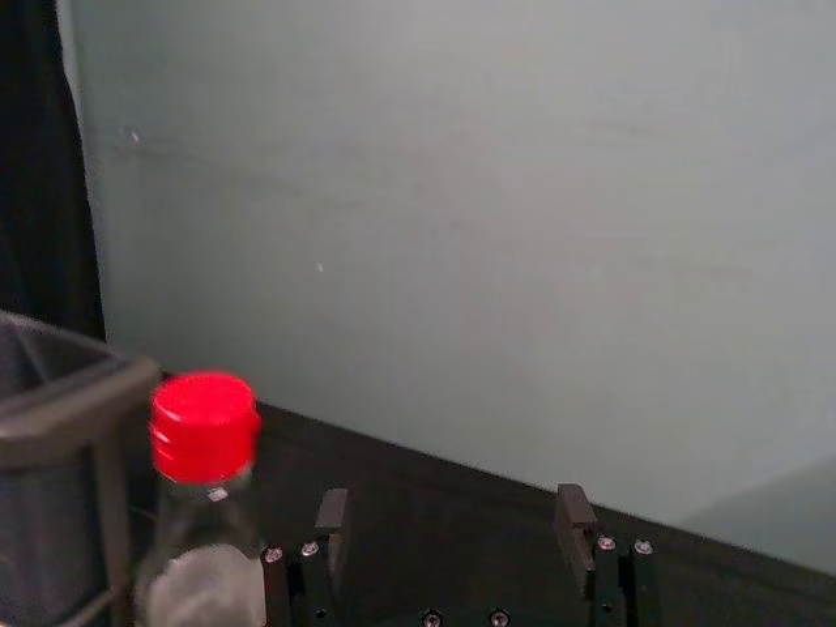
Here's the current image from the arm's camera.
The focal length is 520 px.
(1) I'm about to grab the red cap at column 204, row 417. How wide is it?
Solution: 0.031 meters
